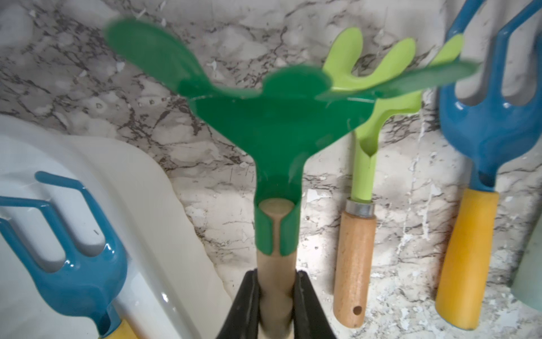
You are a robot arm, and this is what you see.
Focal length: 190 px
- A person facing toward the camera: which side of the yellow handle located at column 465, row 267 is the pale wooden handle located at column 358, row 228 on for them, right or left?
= right
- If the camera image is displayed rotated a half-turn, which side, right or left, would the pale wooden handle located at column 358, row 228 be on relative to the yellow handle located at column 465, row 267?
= right
